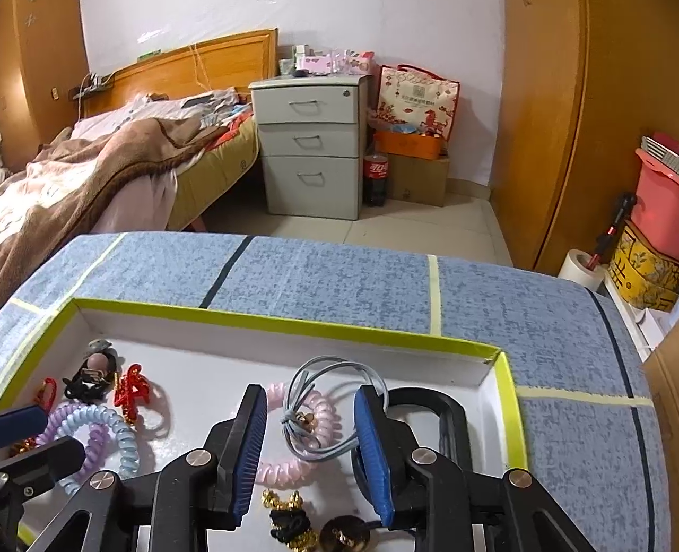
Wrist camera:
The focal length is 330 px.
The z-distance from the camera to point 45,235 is 45.6 centimetres.
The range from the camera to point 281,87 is 100.3 centimetres.
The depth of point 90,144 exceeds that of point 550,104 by 42.4 centimetres.
